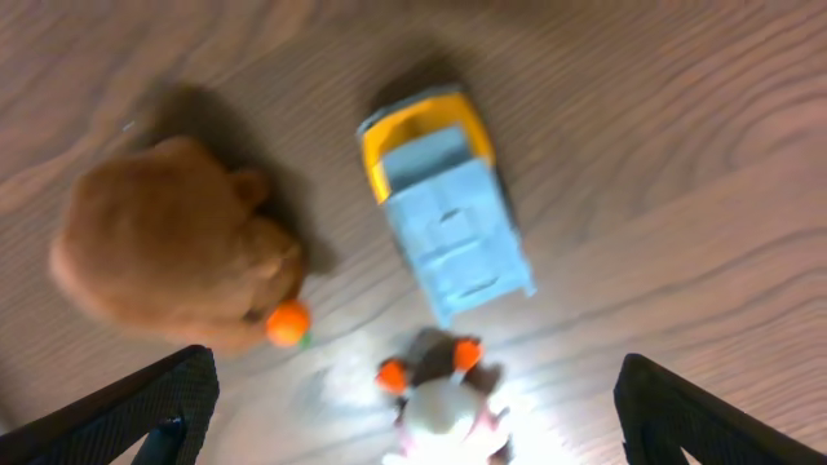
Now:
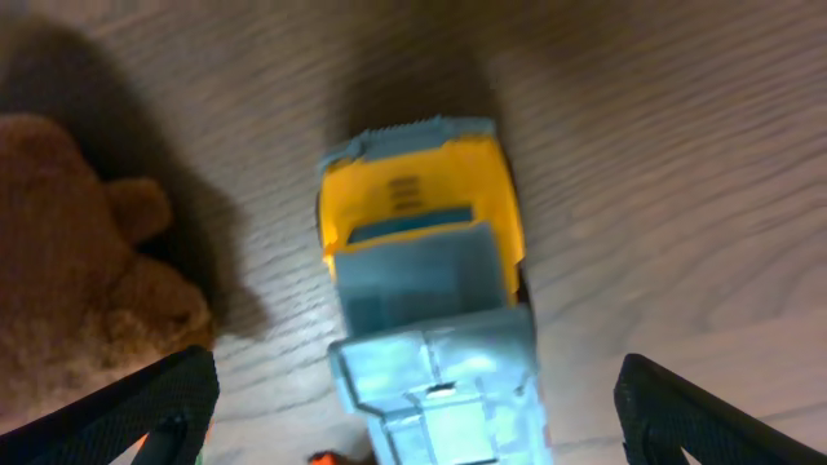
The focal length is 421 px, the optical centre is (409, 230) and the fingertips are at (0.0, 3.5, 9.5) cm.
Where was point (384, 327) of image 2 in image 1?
[412, 182]
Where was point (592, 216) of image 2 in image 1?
[542, 142]
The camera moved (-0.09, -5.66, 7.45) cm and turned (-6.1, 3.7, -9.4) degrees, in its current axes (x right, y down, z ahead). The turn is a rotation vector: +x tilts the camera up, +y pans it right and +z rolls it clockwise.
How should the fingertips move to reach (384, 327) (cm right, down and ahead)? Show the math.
In image 1: (412, 182)
Lens distortion: small
Corrected for the turn = (412, 182) rotated by (6.1, -3.7, 9.4) degrees = (396, 135)
Shift in y = 135 - 327 = -192 px
Pixels from centre = 135 - 230 = -95 px
Depth = (focal length × move down - pixels from centre × move ahead) / shift = (421 × (-5.66) - (-95) × 7.45) / (-192) = (-2382.86 - (-707.75)) / (-192) = -1675.11 / (-192) = 8.7 cm
Right of the camera = (x - centre x) × depth / focal length = (384 - 409) × 8.7 / 421 = -0.5 cm
Down from the camera = (y - centre y) × depth / focal length = (327 - 230) × 8.7 / 421 = 2.0 cm
Offset = (right, down, depth) - fingertips = (-0.5, 2.0, 8.7) - (0.0, 3.5, 9.5) = (-0.5, -1.5, -0.8) cm
If I closed now, would that point be between the fingertips? maybe
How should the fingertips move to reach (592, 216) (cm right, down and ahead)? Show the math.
In image 1: (542, 142)
Lens distortion: small
Corrected for the turn = (542, 142) rotated by (6.1, -3.7, 9.4) degrees = (532, 118)
Shift in y = 118 - 216 = -98 px
Pixels from centre = 118 - 230 = -112 px
Depth = (focal length × move down - pixels from centre × move ahead) / shift = (421 × (-5.66) - (-112) × 7.45) / (-98) = (-2382.86 - (-834.4)) / (-98) = -1548.46 / (-98) = 15.8 cm
Right of the camera = (x - centre x) × depth / focal length = (592 - 409) × 15.8 / 421 = 6.9 cm
Down from the camera = (y - centre y) × depth / focal length = (216 - 230) × 15.8 / 421 = -0.5 cm
Offset = (right, down, depth) - fingertips = (6.9, -0.5, 15.8) - (0.0, 3.5, 9.5) = (6.9, -4.0, 6.3) cm
If I closed now, would that point be between the fingertips? no
